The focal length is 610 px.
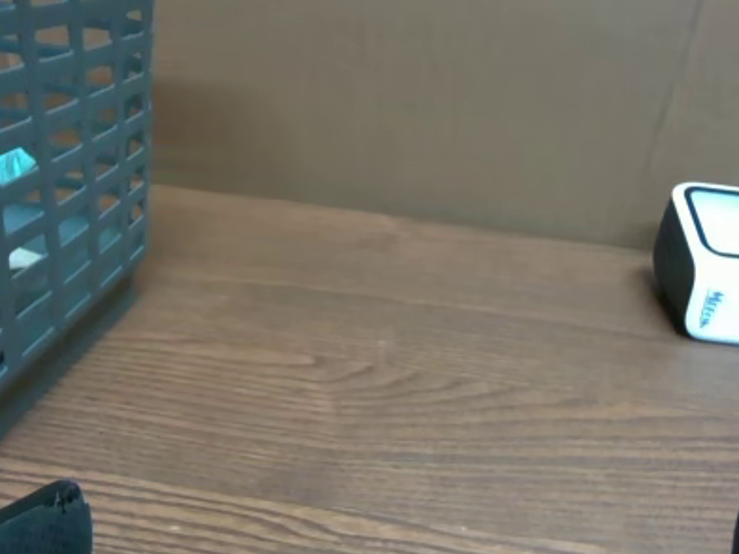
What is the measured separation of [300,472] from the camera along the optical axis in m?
0.317

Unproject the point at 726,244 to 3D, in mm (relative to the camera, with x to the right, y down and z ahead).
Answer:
(274, -25, 454)

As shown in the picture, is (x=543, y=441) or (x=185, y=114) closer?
(x=543, y=441)

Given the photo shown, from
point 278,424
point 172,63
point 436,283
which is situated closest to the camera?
point 278,424

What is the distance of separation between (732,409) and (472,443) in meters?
0.186

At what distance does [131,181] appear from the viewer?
0.398 metres

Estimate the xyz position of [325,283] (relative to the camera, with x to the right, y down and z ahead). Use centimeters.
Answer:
(-3.5, 0.6, 49.5)

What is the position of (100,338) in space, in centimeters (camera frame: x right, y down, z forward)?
(-17.5, 4.0, 40.8)

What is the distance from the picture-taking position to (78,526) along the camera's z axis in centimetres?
9.2

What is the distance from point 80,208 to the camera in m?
0.336

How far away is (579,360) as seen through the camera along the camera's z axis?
0.423 metres

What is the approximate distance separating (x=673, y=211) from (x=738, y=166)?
12.6 centimetres

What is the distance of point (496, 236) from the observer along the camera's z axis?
0.601 m

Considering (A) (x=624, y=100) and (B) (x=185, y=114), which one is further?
(B) (x=185, y=114)

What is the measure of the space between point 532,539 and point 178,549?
0.542ft

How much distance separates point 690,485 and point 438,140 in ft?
1.247

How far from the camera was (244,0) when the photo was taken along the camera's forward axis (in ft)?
1.854

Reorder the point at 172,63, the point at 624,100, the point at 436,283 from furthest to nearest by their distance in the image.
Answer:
the point at 172,63
the point at 624,100
the point at 436,283

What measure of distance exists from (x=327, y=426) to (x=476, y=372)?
0.368 feet

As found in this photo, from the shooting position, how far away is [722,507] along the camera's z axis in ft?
1.024

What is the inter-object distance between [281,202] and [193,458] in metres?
0.357

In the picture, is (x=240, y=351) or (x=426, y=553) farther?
(x=240, y=351)

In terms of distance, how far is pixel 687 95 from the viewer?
0.534 m
